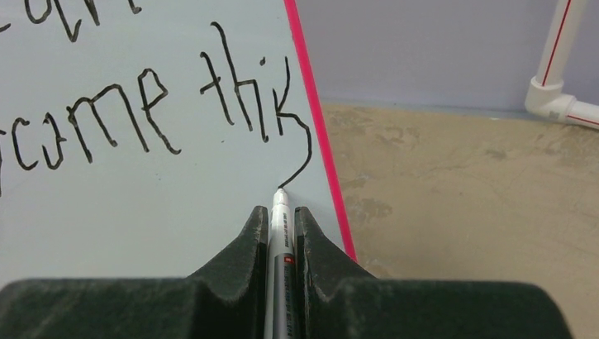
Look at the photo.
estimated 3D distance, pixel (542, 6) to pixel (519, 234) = 26.6 cm
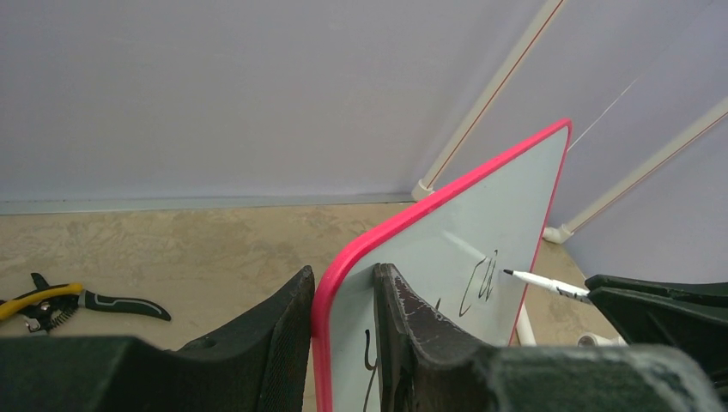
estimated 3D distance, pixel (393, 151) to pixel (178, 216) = 38.2 cm
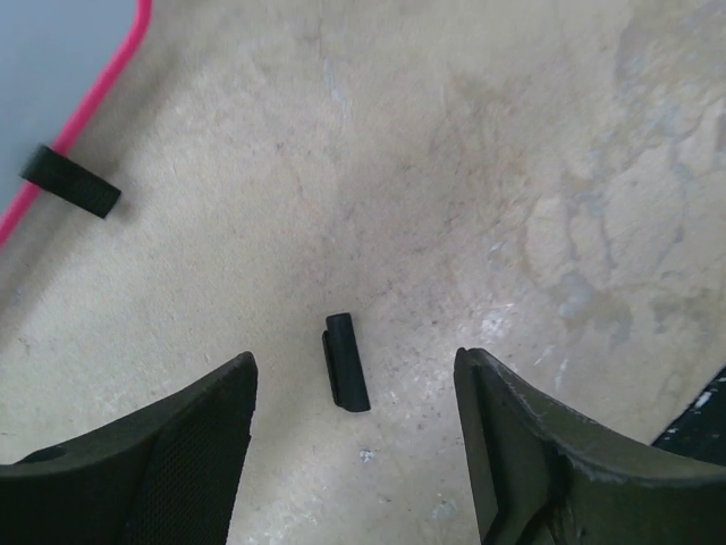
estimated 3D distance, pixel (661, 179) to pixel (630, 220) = 2.9 cm
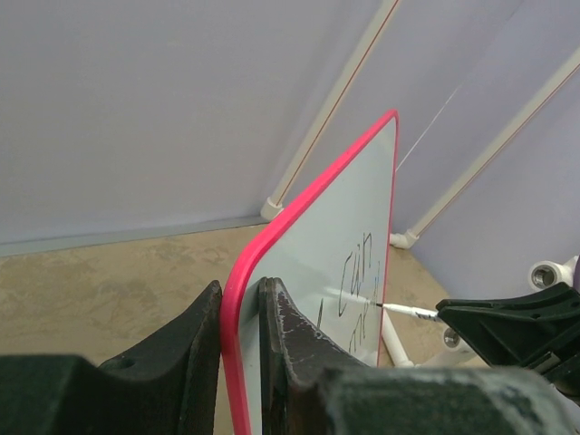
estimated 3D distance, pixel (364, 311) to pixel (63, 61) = 39.7 cm
